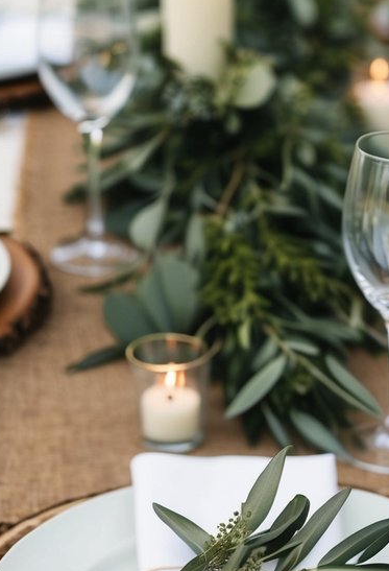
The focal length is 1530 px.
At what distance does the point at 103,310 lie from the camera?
4.06 ft

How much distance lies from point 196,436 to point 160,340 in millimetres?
83

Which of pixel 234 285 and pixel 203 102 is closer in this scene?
pixel 234 285

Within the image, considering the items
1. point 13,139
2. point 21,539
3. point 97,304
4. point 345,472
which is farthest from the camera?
point 13,139

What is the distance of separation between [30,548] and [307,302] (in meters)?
0.41

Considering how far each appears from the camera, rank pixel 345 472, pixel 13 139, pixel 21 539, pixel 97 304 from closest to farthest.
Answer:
pixel 21 539 → pixel 345 472 → pixel 97 304 → pixel 13 139

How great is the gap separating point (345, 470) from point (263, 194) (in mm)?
354

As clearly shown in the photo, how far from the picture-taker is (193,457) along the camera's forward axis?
101 centimetres

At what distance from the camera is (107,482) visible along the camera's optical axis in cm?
108

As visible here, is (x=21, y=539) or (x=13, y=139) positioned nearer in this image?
(x=21, y=539)

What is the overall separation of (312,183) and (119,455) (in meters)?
0.36

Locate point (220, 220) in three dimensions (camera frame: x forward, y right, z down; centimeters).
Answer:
(133, 2, -6)

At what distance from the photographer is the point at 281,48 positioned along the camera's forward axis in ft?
5.86

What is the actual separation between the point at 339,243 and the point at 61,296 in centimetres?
25

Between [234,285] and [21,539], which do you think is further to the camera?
[234,285]

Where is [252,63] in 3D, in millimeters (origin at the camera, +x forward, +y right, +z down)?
(1488, 57, -217)

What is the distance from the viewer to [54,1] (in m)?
1.41

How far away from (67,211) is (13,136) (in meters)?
0.19

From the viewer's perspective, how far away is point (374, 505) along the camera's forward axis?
0.97m

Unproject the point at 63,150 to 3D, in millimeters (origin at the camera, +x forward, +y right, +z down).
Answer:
(1657, -143, -146)

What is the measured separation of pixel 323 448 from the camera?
1.11 metres

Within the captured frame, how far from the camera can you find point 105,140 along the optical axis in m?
1.55

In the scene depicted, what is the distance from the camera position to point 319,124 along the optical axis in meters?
1.53
